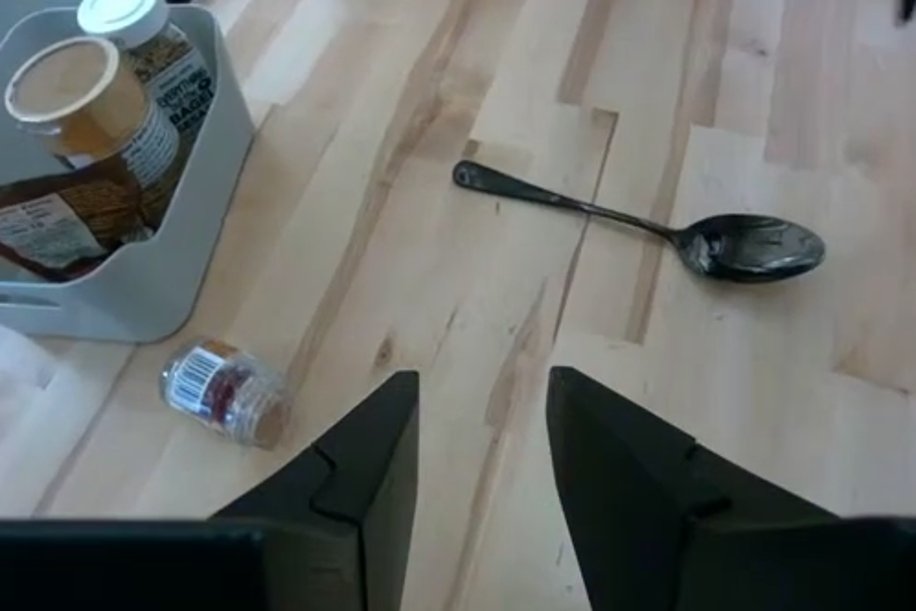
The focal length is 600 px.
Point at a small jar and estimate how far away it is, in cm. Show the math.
Pixel: (223, 389)
Opposite edges: (171, 359), (284, 420)
Apparent size = √((284 − 171)² + (420 − 359)²) = 128 px
Real size ≈ 6.2 cm
Depth = focal length × real size / apparent size = 600 × 6.2 / 128 = 29.1 cm
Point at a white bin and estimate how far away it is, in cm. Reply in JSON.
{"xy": [188, 229], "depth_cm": 33.4}
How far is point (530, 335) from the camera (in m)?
0.315
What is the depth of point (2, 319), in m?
0.322
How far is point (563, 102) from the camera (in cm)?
39.0
